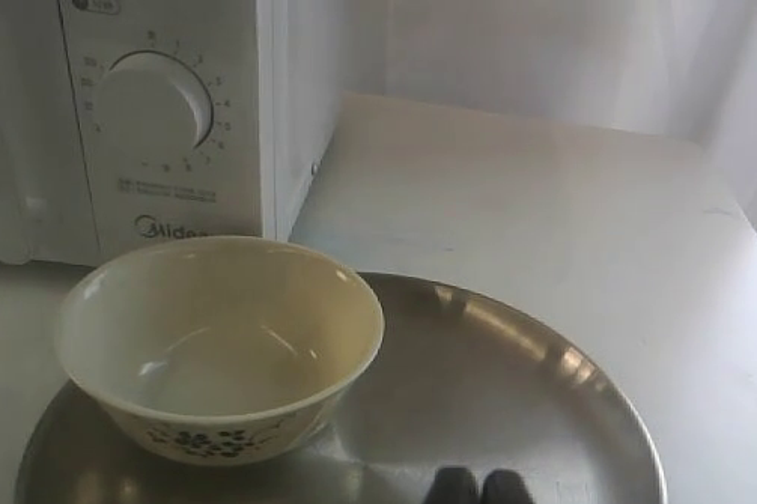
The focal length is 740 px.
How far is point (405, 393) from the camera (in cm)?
37.6
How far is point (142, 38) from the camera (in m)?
0.327
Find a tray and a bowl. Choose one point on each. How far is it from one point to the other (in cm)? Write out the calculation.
Tray: at (569, 406), depth: about 37.9 cm
Bowl: at (218, 346), depth: about 37.4 cm
Gap in the image plane: about 18.0 cm
Depth gap = 37.9 - 37.4 = 0.5 cm
Straight-line distance = sqrt(gap in the image plane^2 + depth gap^2) = sqrt(18.0^2 + 0.5^2) = 18.0 cm
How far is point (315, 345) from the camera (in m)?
0.380
